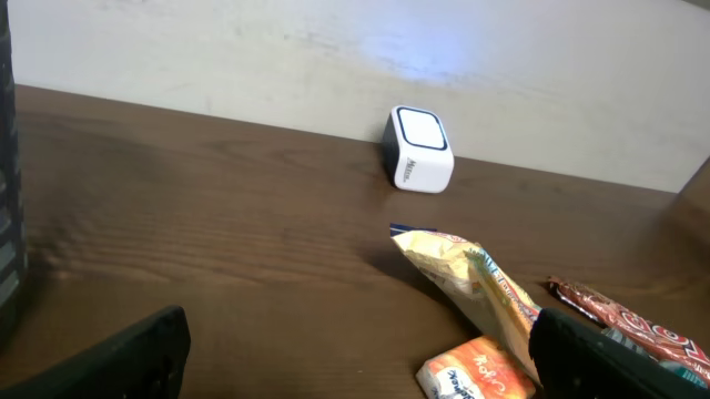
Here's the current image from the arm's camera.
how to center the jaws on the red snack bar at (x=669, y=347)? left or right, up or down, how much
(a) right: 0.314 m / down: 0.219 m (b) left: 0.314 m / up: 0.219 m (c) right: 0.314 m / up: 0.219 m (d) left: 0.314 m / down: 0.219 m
(a) right: 0.314 m / down: 0.219 m
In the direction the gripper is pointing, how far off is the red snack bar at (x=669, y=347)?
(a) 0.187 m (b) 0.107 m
(a) 0.187 m
